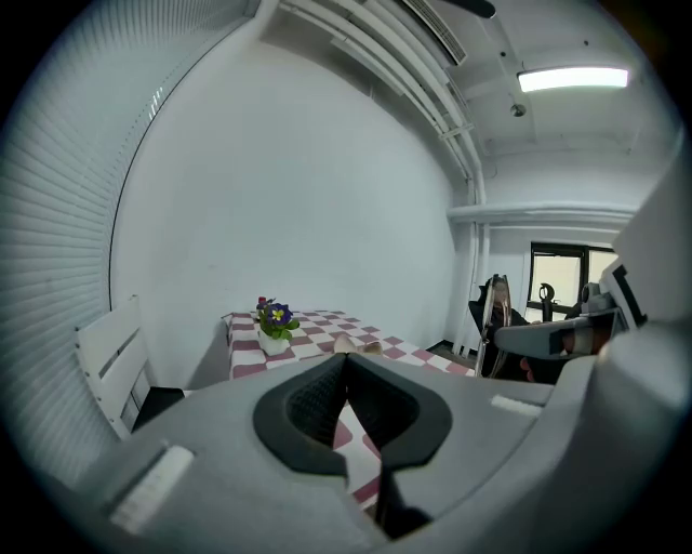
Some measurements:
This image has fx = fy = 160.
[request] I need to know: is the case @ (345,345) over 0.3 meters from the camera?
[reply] Yep.
